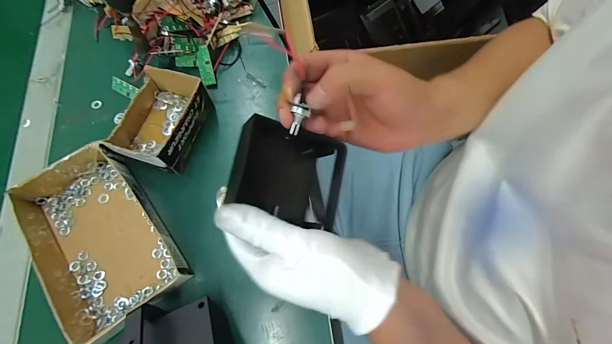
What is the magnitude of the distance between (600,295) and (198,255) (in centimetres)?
32.2

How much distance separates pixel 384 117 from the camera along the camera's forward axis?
242 millimetres

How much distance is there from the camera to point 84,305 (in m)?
0.284

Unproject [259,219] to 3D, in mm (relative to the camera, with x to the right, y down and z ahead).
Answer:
(-32, 33, 201)

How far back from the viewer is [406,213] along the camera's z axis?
1.388ft

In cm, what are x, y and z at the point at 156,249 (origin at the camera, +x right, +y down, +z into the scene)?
(-15.7, 8.1, 30.4)

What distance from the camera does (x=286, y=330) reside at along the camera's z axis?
28.3cm

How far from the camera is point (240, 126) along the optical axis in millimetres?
360

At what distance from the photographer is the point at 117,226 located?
0.314m

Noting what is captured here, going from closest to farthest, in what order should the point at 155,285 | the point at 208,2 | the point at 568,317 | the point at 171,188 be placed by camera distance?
the point at 568,317 < the point at 155,285 < the point at 171,188 < the point at 208,2

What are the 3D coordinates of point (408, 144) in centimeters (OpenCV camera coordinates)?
(9.4, -2.5, 26.6)

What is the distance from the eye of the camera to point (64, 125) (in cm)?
35.5

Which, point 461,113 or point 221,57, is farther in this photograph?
point 221,57

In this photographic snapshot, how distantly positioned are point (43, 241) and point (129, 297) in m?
0.113

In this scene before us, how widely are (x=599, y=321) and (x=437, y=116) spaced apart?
0.170 meters

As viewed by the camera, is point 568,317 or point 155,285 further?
point 155,285

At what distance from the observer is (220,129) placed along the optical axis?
0.354 metres

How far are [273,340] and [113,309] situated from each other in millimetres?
159

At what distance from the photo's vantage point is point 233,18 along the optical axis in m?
0.413

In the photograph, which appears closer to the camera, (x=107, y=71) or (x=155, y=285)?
(x=155, y=285)

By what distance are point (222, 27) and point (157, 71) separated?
11.9 centimetres

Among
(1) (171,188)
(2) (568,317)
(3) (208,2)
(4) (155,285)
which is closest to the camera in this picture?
(2) (568,317)

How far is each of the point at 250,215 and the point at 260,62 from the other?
0.269 meters
